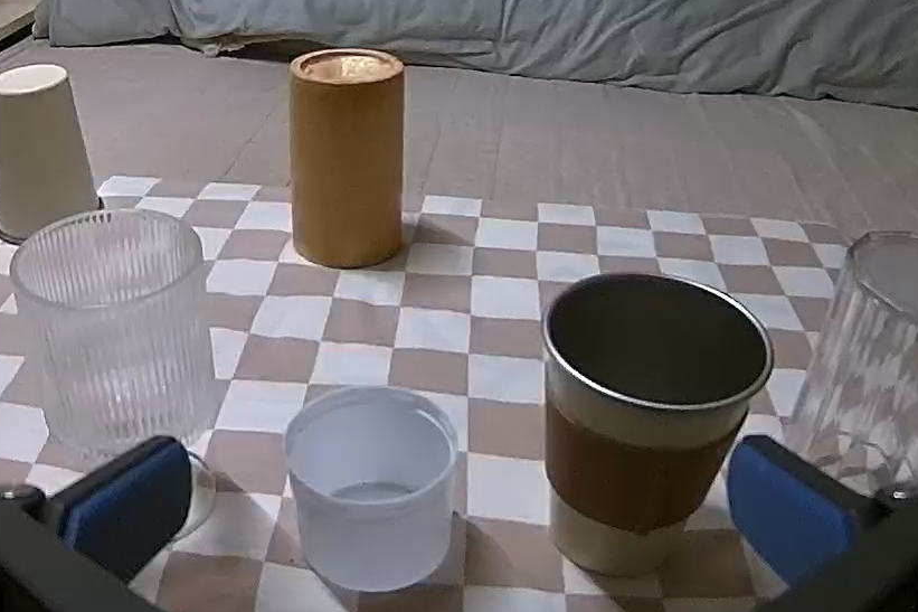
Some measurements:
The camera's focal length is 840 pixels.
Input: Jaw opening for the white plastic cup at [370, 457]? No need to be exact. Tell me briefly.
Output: Approximately 6 cm.
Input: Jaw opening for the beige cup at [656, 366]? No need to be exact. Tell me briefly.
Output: Approximately 7 cm.
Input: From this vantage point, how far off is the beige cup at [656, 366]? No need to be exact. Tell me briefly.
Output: About 33 cm.
